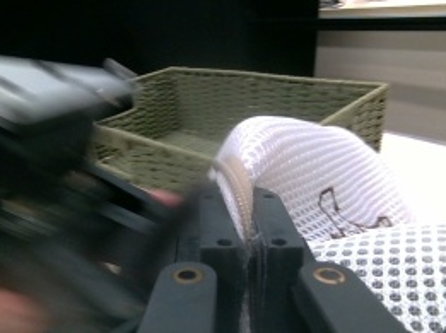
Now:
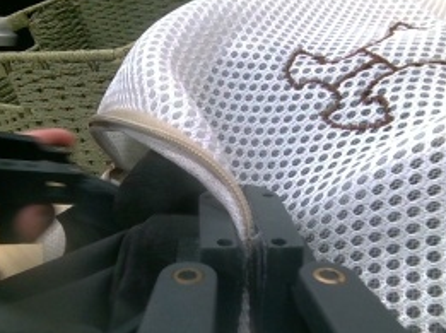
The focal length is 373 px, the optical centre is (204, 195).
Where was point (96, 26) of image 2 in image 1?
[187, 99]
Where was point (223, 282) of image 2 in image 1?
on the gripper
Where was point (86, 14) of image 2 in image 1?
[181, 88]
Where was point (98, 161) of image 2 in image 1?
hidden
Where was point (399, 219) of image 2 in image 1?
out of view
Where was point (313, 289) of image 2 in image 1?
on the gripper
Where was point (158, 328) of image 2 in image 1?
on the gripper
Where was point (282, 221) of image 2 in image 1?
on the gripper
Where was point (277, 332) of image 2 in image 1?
on the gripper
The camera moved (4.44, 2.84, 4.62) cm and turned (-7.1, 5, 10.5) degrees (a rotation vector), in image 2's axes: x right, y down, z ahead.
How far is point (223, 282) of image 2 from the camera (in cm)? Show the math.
Same point in image 1: it moves with the camera, so can't triangulate
Estimated depth ~ 8.0 cm
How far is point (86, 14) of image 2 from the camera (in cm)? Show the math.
Same point in image 1: (181, 88)
Lens distortion: small
Without the rotation = (181, 88) rotated by (7.1, -5, -10.5) degrees = (122, 44)
Disparity in x = 122 - 86 = 36 px
Pixels from centre = 122 - 204 = -82 px
Depth = (focal length * move right - pixels from centre * move ahead) / disparity = (373 * 4.44 - (-82) * 4.62) / 36 = (1656.12 - (-378.84)) / 36 = 2034.96 / 36 = 56.5 cm
